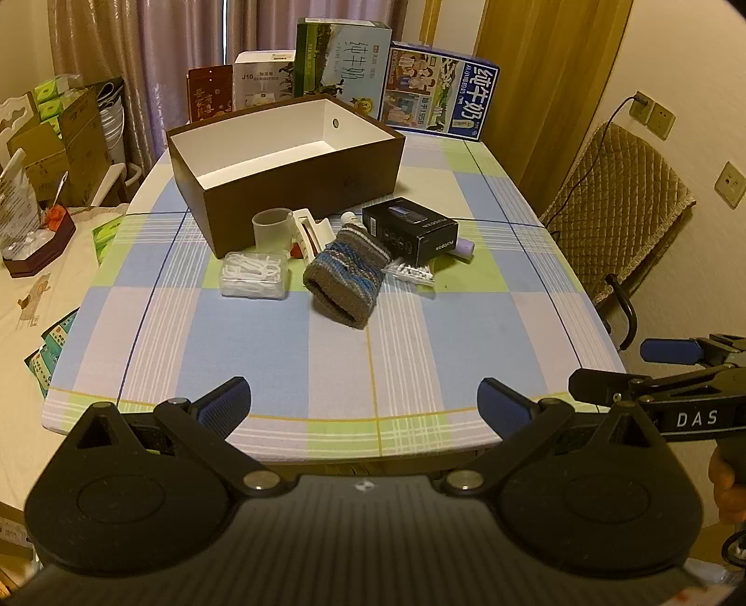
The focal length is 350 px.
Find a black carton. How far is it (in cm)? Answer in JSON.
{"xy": [410, 230], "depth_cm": 45.0}
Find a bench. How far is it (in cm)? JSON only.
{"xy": [327, 373], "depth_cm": 37.4}
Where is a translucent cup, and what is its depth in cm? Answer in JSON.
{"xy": [272, 228], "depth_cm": 42.9}
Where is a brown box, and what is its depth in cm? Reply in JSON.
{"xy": [298, 186], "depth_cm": 47.1}
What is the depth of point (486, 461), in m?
0.065
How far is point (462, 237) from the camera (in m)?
0.567
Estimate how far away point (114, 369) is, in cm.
32.8
